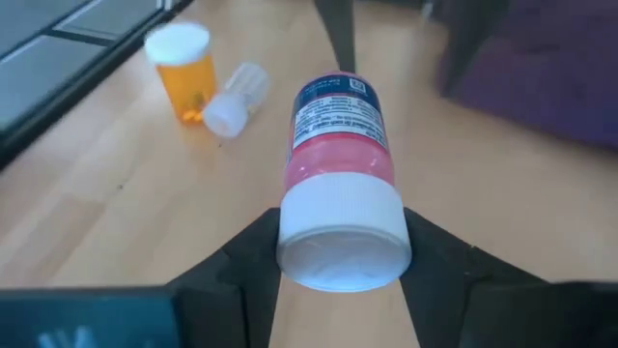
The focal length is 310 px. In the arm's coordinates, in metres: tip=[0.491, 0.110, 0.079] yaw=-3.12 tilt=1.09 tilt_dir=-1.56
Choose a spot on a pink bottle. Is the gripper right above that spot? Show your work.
Pink bottle: pixel (337, 145)
Spot straight below the gripper: (338, 227)
Offset right in the image ≈ -0.003 m
Offset up in the image ≈ 0.013 m
Image right, in the arm's axes = (cos(yaw), sin(yaw)) = (cos(-3.12), sin(-3.12)) = (-1.000, -0.022)
Image up, in the arm's axes = (-sin(yaw), cos(yaw)) = (0.022, -1.000)
Move = offset right * image right + offset up * image up = -0.003 * (-1.000, -0.022) + 0.013 * (0.022, -1.000) = (0.003, -0.013) m
Target = tip + move = (0.491, 0.110) + (0.003, -0.013) = (0.494, 0.097) m
Distance to move = sqrt(0.003^2 + (-0.013)^2) = 0.013 m
Lined up (within 0.02 m)? 0.013 < 0.02, so yes
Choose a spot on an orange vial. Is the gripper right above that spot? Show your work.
Orange vial: pixel (182, 71)
Spot straight below the gripper: (338, 227)
Offset right in the image ≈ -0.100 m
Offset up in the image ≈ 0.139 m
Image right, in the arm's axes = (cos(yaw), sin(yaw)) = (cos(-3.12), sin(-3.12)) = (-1.000, -0.022)
Image up, in the arm's axes = (-sin(yaw), cos(yaw)) = (0.022, -1.000)
Move = offset right * image right + offset up * image up = -0.100 * (-1.000, -0.022) + 0.139 * (0.022, -1.000) = (0.103, -0.137) m
Target = tip + move = (0.491, 0.110) + (0.103, -0.137) = (0.594, -0.027) m
Distance to move = sqrt(0.103^2 + (-0.137)^2) = 0.171 m
Lined up (within 0.02 m)? 0.171 >= 0.02, so no
